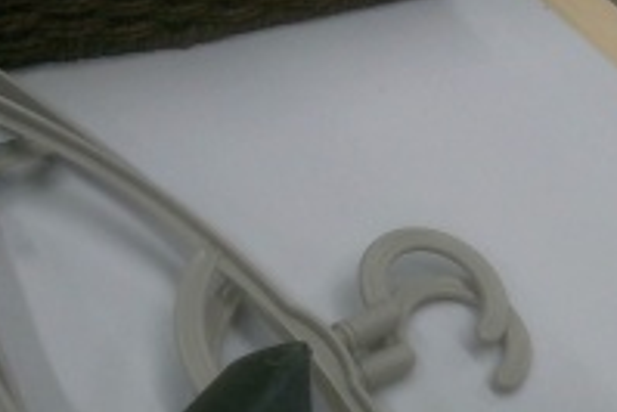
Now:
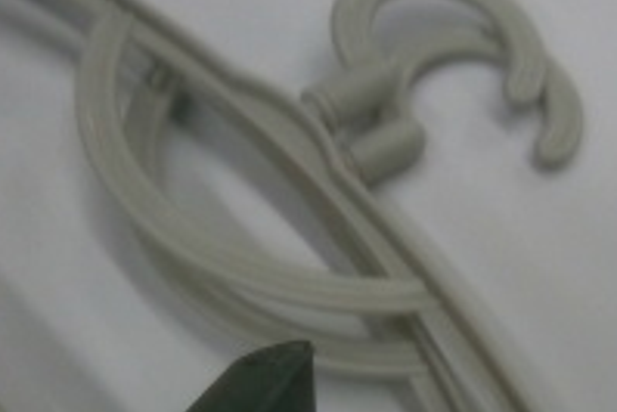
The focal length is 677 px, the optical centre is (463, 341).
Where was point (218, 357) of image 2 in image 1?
out of view
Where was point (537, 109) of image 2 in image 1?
[498, 346]
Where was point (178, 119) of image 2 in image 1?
[235, 324]
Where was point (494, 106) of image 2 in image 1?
[467, 339]
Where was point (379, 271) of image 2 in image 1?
out of view
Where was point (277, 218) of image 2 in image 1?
hidden
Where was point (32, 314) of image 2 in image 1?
out of view
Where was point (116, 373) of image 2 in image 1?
out of view
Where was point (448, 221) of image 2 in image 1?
out of view
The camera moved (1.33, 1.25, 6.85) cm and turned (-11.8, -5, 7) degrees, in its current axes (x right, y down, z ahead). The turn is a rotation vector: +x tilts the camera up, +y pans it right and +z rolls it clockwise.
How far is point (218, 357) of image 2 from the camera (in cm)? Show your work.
Match in image 1: out of view, so can't triangulate
Depth ≈ 16.5 cm
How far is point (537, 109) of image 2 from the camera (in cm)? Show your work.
Match in image 1: (498, 346)
Lens distortion: small
Without the rotation = (498, 346) rotated by (11.8, 5, -7) degrees = (551, 196)
Shift in y = 196 − 109 = 87 px
Pixels from centre = 196 − 341 = -145 px
Depth = (focal length × move down − pixels from centre × move ahead) / shift = (677 × 1.25 − (-145) × 6.85) / 87 = (846.25 − (-993.25)) / 87 = 1839.5 / 87 = 21.1 cm
